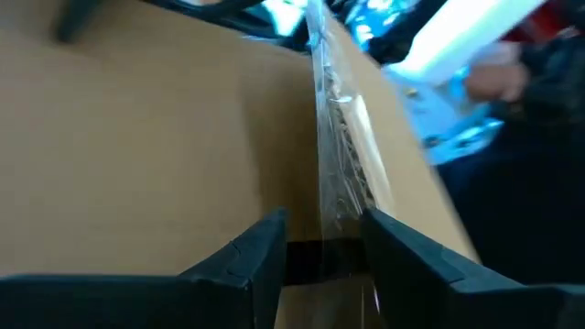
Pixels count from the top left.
Prompt: Is the spot at pixel column 282, row 246 more remote from the camera than the spot at pixel column 417, row 250?
Response: yes

Prompt: Is the spot at pixel column 143, row 279 more remote from the camera than the spot at pixel column 278, row 243?
Response: no

Prompt: Depth reading at the spot at pixel column 215, row 269?
Response: approx. 6.0 centimetres

Prompt: I'd like the distance from the camera to the spot at pixel column 264, row 266.
Response: approx. 6.8 centimetres

Prompt: how far away is the spot at pixel column 242, row 250 from the camera in this shot
Response: approx. 6.9 centimetres

